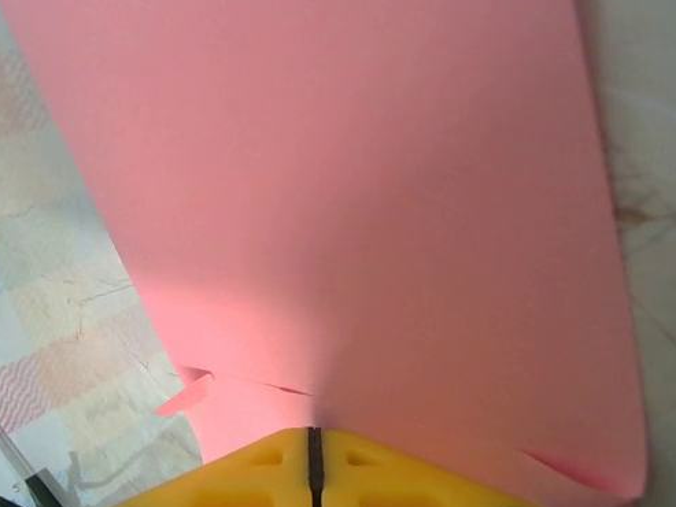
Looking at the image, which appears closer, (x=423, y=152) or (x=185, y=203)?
(x=423, y=152)

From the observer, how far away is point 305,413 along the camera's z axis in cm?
9.4

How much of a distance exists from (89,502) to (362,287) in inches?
12.35

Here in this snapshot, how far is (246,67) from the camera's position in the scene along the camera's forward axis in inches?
2.77

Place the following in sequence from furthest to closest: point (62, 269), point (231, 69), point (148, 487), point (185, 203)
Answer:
point (148, 487) > point (62, 269) > point (185, 203) > point (231, 69)

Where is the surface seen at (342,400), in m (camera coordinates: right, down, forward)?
(0.001, 0.023, 0.085)

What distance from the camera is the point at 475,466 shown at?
70 millimetres

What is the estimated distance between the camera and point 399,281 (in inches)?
2.65

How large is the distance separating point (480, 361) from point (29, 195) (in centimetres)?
15.3

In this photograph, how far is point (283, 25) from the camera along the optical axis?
6.3cm

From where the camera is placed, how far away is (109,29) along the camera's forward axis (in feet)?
0.29

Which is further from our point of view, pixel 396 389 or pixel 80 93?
pixel 80 93

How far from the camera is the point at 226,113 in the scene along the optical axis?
7.6 centimetres

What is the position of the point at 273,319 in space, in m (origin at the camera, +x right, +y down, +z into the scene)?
(-0.011, 0.011, 0.089)

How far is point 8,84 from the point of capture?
13.7 cm

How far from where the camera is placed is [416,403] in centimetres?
7.4

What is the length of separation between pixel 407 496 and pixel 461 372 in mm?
18

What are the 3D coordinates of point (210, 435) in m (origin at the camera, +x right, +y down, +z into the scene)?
(-0.030, 0.043, 0.125)

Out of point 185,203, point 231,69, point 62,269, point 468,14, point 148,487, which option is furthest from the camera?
point 148,487

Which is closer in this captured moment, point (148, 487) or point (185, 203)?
point (185, 203)

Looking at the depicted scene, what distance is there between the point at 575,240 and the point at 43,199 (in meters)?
0.15

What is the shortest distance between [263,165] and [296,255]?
14 mm

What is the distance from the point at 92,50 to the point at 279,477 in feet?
0.26
